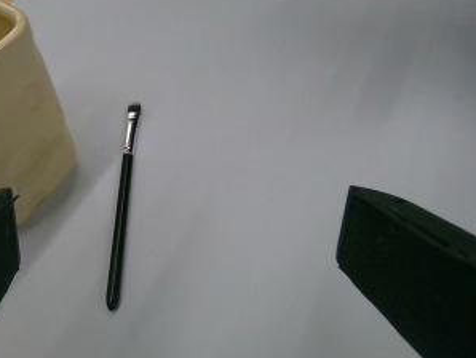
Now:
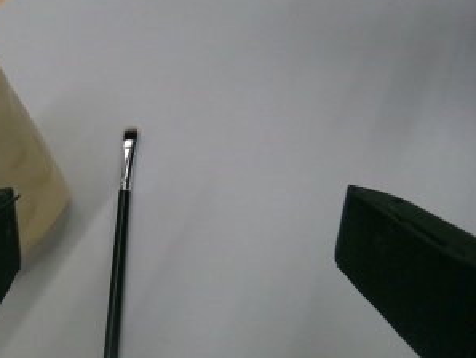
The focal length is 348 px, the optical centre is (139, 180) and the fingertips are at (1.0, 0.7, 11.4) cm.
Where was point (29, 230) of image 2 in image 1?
[40, 181]
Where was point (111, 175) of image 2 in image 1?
[115, 142]
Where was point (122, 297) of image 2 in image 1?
[124, 253]
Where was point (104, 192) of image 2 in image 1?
[109, 157]
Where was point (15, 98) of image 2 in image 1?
[36, 47]
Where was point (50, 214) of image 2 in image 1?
[58, 173]
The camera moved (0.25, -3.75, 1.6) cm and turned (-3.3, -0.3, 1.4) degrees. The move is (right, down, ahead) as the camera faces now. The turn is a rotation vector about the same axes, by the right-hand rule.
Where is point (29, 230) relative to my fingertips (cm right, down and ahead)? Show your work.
In image 1: (40, 181)
Lens distortion: small
Corrected for the turn = (40, 181) rotated by (3.3, 0.3, -1.4) degrees = (42, 163)
Disparity in y = 163 − 230 = -67 px
Pixels from centre = 163 − 180 = -17 px
Depth = (focal length × move down − pixels from centre × move ahead) / disparity = (348 × (-3.75) − (-17) × 1.6) / (-67) = (-1305 − (-27.2)) / (-67) = -1277.8 / (-67) = 19.1 cm
Right of the camera = (x − centre x) × depth / focal length = (29 − 139) × 19.1 / 348 = -6.0 cm
Down from the camera = (y − centre y) × depth / focal length = (230 − 180) × 19.1 / 348 = 2.7 cm
Offset = (right, down, depth) − fingertips = (-6.0, 2.7, 19.1) − (1.0, 0.7, 11.4) = (-7.0, 2.0, 7.7) cm
Would closing now pinch that exact spot? no
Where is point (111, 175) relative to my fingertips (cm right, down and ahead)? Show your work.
In image 1: (115, 142)
Lens distortion: small
Corrected for the turn = (115, 142) rotated by (3.3, 0.3, -1.4) degrees = (115, 122)
Disparity in y = 122 − 175 = -53 px
Pixels from centre = 122 − 180 = -58 px
Depth = (focal length × move down − pixels from centre × move ahead) / disparity = (348 × (-3.75) − (-58) × 1.6) / (-53) = (-1305 − (-92.8)) / (-53) = -1212.2 / (-53) = 22.9 cm
Right of the camera = (x − centre x) × depth / focal length = (111 − 139) × 22.9 / 348 = -1.8 cm
Down from the camera = (y − centre y) × depth / focal length = (175 − 180) × 22.9 / 348 = -0.3 cm
Offset = (right, down, depth) − fingertips = (-1.8, -0.3, 22.9) − (1.0, 0.7, 11.4) = (-2.8, -1.0, 11.5) cm
Would closing now pinch that exact spot? no
